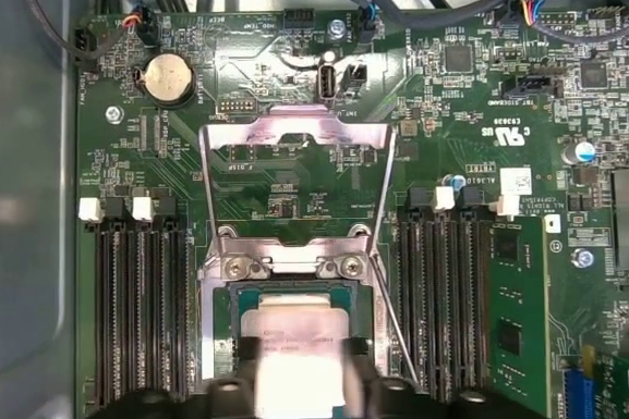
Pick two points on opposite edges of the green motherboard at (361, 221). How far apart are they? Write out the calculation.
True size ≈ 21.7 cm
Edge pixels: (81, 215), (623, 228)
Size in the image = √((623 − 81)² + (228 − 215)²) = 542 px
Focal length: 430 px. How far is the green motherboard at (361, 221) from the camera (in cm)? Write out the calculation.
Distance = focal length × true size / size in the image = 430 × 21.7 / 542 = 17.2 cm
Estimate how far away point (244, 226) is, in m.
0.179
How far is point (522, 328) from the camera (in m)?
0.153
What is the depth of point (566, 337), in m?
0.177
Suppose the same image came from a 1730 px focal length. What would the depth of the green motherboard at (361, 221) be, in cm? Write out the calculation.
Distance = focal length × true size / size in the image = 1730 × 21.7 / 542 = 69.3 cm
